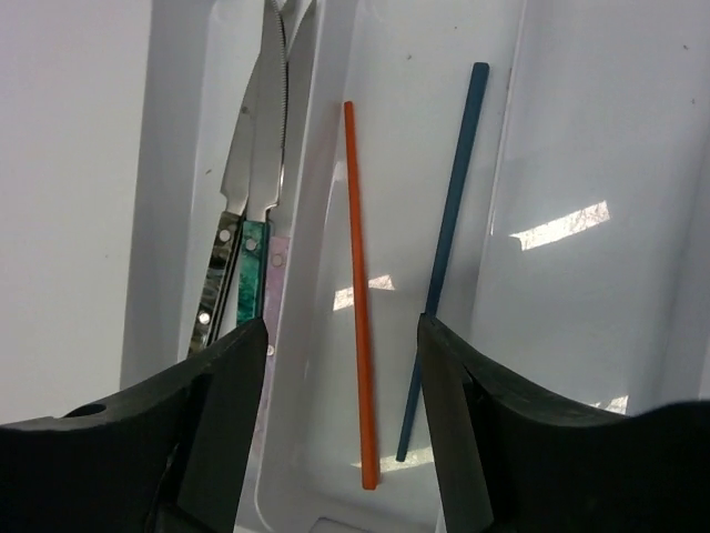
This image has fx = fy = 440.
Question: Is the point at column 443, row 432 nearer the camera than the point at column 586, row 414 is?
A: Yes
B: No
Answer: B

Question: Is the point at column 192, row 92 nearer the camera than the point at column 422, row 184 is?
A: No
B: Yes
Answer: A

Question: Is the point at column 247, row 424 nearer the camera than the point at column 230, row 231 is?
A: No
B: Yes
Answer: B

Question: Distance between the point at column 230, row 231 and the point at column 247, row 424 please
A: 12.6 cm
B: 6.3 cm
C: 3.2 cm
D: 1.6 cm
Answer: A

